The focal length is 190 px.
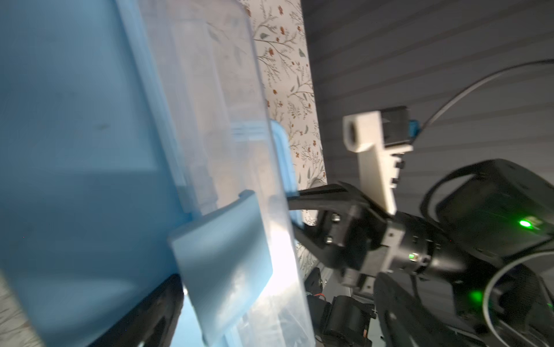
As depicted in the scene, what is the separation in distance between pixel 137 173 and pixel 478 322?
0.944 ft

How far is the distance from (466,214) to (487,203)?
0.053ft

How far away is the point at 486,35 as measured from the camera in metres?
0.376

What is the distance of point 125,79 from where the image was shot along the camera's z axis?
8.4 cm

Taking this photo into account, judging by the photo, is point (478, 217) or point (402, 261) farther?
point (402, 261)

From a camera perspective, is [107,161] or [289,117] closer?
[107,161]

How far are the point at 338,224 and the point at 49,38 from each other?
0.633ft

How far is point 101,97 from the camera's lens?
7.9cm

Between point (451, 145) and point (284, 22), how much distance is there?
46.5 centimetres

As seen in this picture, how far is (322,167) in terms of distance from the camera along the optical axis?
0.565 meters

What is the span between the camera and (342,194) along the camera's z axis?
7.28 inches

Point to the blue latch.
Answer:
(221,258)

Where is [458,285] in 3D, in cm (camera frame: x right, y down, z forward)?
(17.9, 10.2, 19.1)

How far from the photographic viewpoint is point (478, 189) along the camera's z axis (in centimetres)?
15.3

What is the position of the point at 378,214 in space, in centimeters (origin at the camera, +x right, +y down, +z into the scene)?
(8.7, 3.3, 16.8)

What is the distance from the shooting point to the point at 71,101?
0.242ft

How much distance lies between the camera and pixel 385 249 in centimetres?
15.2

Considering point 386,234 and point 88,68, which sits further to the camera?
point 386,234
